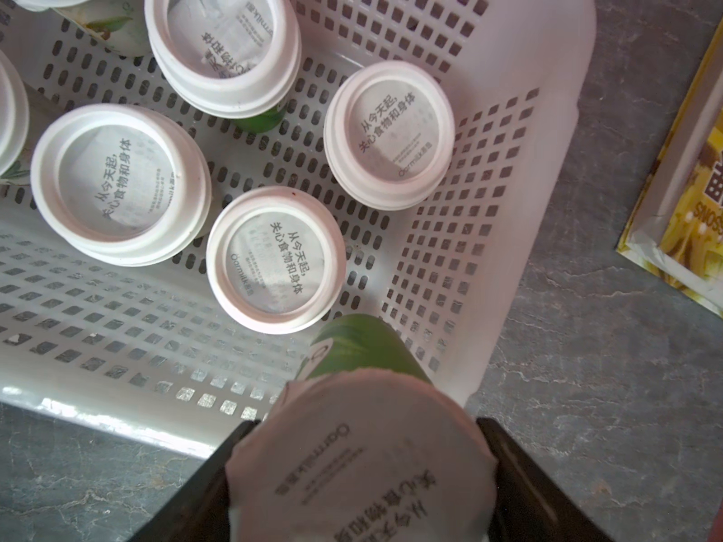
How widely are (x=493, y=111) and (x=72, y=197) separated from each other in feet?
0.75

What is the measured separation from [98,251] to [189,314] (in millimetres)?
72

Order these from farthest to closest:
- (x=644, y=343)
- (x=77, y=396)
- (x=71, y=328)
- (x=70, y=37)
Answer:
(x=644, y=343)
(x=70, y=37)
(x=71, y=328)
(x=77, y=396)

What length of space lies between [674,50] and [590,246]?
183 mm

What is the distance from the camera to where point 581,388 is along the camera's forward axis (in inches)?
11.07

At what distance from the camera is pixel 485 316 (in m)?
0.15

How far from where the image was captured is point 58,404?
12.6 centimetres

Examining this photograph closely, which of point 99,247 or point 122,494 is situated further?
point 122,494

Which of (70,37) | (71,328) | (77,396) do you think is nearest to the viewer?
(77,396)

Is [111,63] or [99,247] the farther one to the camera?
[111,63]

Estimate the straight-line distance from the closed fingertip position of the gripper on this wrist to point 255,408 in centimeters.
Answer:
7.9

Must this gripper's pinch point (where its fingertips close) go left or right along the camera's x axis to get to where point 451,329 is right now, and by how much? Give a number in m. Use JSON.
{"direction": "right", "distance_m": 0.047}

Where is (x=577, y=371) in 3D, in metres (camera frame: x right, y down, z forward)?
(0.199, 0.086, 0.279)

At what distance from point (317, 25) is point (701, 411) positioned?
0.48 m

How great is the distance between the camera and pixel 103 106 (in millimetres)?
136

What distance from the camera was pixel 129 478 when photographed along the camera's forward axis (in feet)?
0.77

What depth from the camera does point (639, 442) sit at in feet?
0.96

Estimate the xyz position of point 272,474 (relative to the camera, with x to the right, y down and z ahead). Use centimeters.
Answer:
(-1.9, 4.1, 6.7)

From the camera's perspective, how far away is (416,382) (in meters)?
0.07

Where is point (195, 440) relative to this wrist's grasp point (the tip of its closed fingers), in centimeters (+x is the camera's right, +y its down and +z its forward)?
(-7.4, 2.0, 3.8)

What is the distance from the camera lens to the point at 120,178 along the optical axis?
0.15 metres

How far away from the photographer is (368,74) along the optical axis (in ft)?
0.50

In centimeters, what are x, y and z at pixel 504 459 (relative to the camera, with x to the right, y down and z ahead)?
(3.5, 4.3, 7.4)

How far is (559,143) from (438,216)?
76 millimetres

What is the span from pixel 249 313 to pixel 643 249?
0.32 metres

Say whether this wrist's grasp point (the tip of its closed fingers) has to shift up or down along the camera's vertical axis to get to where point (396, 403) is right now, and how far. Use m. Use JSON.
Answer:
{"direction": "up", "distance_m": 0.021}
